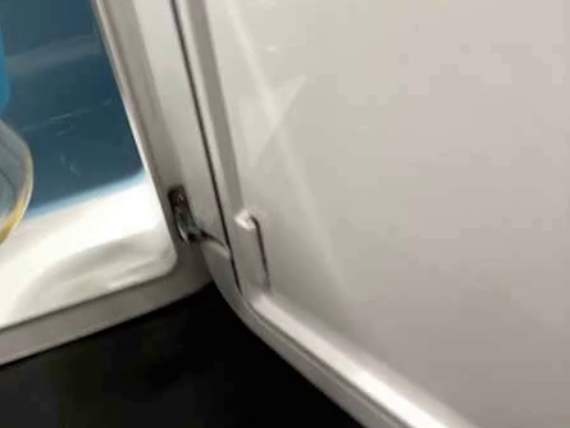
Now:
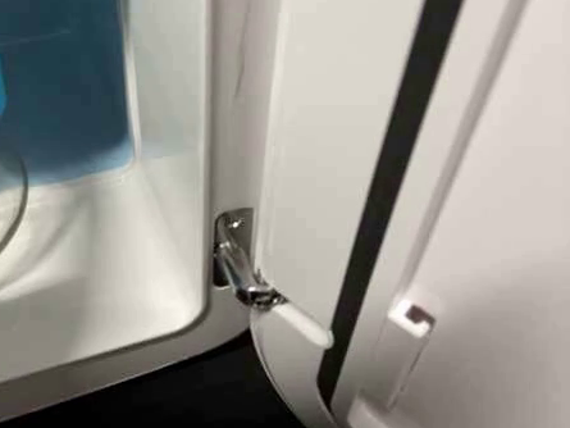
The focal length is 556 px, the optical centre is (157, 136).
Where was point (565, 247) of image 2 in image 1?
[266, 158]
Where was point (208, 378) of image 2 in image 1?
[194, 313]
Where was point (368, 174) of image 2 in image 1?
[203, 145]
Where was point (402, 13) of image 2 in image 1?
[183, 67]
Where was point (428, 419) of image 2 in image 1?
[281, 288]
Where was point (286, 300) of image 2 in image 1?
[211, 237]
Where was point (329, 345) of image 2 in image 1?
[230, 256]
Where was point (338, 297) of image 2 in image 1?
[221, 221]
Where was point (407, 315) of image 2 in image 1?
[246, 221]
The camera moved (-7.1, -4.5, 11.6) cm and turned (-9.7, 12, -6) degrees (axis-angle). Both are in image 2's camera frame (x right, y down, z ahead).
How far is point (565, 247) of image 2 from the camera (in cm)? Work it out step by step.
Same point in image 1: (266, 158)
Lens distortion: too large to triangulate
Estimated depth ≈ 9.5 cm
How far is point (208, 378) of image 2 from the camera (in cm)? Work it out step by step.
Same point in image 1: (194, 313)
Lens distortion: small
With the camera's turn undone = (194, 313) rotated by (9.7, -12, 6) degrees = (64, 212)
Parallax in y = 212 - 378 = -166 px
Pixels from centre = 212 - 136 = 76 px
Depth = (focal length × move down - pixels from centre × move ahead) / parallax = (556 × (-4.5) - 76 × 11.6) / (-166) = (-2502 - 881.6) / (-166) = -3383.6 / (-166) = 20.4 cm
